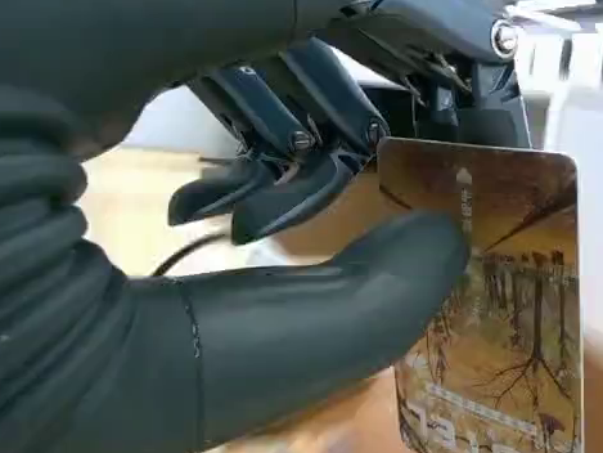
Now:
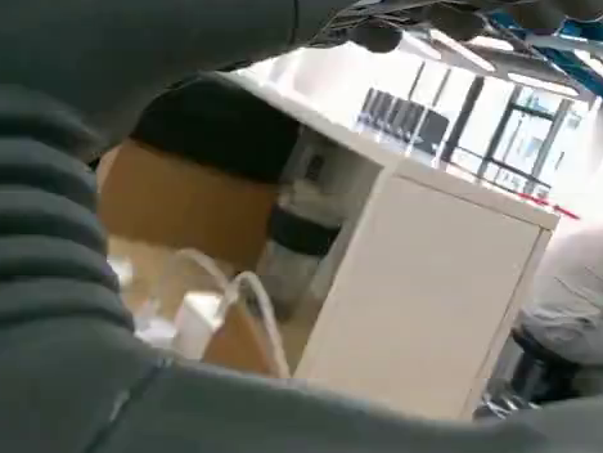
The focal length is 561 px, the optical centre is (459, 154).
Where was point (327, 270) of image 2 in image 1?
hidden
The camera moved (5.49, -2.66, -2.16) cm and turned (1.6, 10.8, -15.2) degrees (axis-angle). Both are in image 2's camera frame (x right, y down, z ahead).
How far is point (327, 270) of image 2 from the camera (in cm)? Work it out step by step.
Match in image 1: hidden, so can't triangulate
Estimated depth ≈ 62.8 cm
